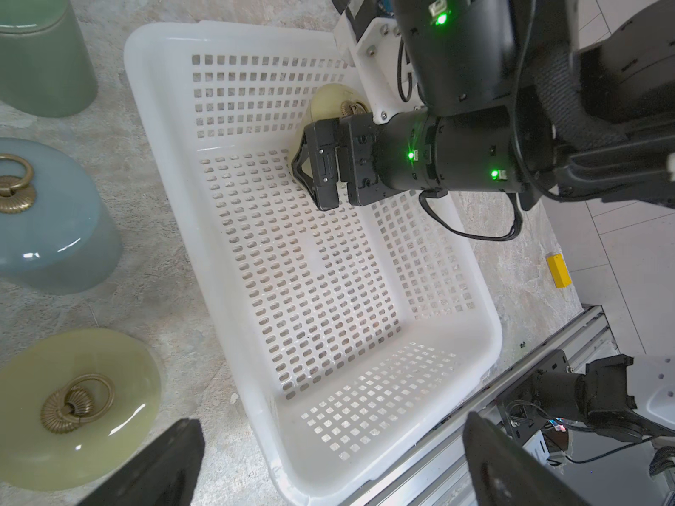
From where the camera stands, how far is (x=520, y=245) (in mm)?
536

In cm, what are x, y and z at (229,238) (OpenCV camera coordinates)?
(-11.2, -1.4, 29.6)

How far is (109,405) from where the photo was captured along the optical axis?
154 millimetres

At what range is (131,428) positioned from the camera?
0.531 feet

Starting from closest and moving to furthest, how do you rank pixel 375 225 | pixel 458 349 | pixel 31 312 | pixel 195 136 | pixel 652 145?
pixel 652 145 → pixel 31 312 → pixel 195 136 → pixel 458 349 → pixel 375 225

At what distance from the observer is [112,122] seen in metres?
0.277

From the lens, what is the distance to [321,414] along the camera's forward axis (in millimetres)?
261

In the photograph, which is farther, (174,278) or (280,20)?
(280,20)

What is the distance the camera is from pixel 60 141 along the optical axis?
255 millimetres

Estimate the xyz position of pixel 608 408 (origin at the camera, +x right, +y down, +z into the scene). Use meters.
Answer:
(0.352, 0.190, 0.363)

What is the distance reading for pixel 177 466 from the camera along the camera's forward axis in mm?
78

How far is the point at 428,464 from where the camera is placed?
13.27 inches

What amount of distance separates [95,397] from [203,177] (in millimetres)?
207

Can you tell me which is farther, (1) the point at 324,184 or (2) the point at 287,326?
(2) the point at 287,326

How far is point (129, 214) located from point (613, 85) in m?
0.346

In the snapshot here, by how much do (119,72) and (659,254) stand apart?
2.951 ft

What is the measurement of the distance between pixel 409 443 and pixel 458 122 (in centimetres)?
22.5

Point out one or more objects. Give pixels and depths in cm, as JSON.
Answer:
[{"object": "green canister", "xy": [26, 65], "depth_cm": 21.1}, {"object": "white perforated basket", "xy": [149, 110], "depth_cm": 19.8}]
